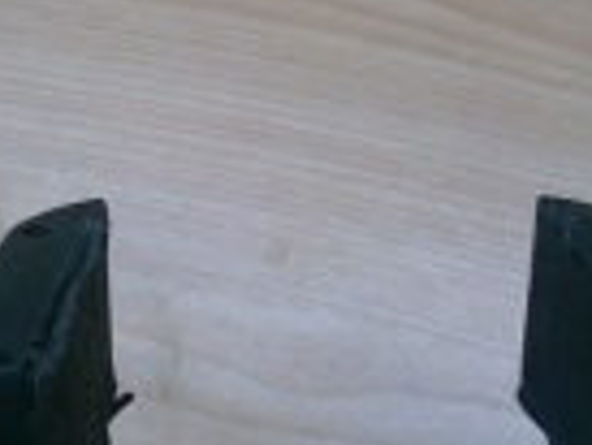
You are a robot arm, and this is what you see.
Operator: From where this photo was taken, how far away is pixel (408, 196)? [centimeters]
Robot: Approximately 20.1 centimeters.
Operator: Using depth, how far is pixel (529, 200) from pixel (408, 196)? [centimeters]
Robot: Roughly 2.5 centimeters in a straight line.
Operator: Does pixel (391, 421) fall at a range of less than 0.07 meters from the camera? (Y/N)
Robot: N
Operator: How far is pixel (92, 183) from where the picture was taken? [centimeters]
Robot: I'd estimate 20.9 centimeters.
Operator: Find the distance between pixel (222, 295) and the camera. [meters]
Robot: Roughly 0.191 meters.
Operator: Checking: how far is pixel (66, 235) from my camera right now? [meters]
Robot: Pixel (66, 235) sits about 0.094 meters away.
